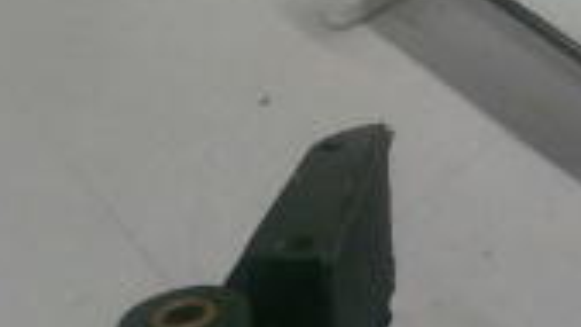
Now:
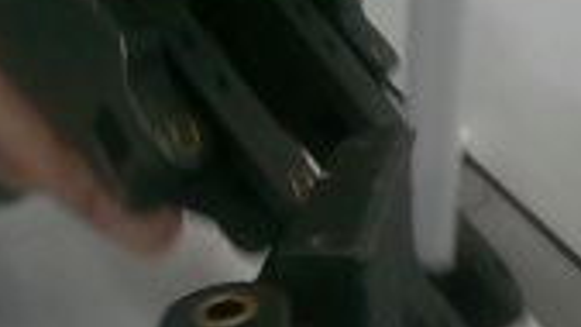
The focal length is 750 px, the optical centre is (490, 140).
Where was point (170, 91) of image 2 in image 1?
out of view
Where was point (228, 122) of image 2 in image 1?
out of view
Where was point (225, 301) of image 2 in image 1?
on the gripper
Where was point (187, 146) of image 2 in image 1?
out of view
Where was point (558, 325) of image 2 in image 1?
out of view
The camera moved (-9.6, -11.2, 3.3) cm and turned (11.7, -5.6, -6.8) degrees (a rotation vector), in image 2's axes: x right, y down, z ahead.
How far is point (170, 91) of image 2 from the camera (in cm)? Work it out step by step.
Same point in image 1: out of view, so can't triangulate
Depth by eye: about 13.4 cm
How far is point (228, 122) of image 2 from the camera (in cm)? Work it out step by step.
Same point in image 1: out of view, so can't triangulate
Depth by eye: about 13.5 cm
